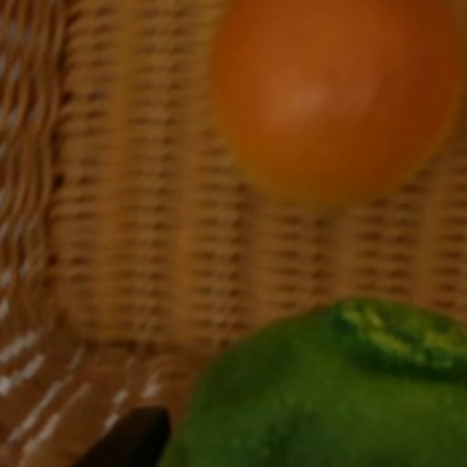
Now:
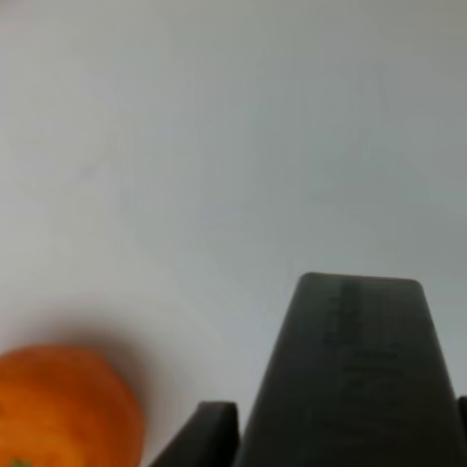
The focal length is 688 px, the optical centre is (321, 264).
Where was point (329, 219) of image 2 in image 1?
out of view
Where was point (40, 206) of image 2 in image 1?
out of view
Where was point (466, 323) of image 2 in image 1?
out of view
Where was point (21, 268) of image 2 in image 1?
out of view
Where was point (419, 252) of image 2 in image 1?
out of view
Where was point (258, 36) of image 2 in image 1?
out of view
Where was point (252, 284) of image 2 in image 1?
out of view
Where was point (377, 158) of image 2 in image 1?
out of view
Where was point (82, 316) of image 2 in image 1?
out of view
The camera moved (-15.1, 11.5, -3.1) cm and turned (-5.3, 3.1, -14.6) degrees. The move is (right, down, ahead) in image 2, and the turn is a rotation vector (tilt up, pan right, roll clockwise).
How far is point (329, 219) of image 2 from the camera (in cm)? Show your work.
Match in image 1: out of view, so can't triangulate
Estimated depth ≈ 27.1 cm
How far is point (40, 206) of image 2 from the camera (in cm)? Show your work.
Match in image 1: out of view, so can't triangulate
Estimated depth ≈ 26.5 cm
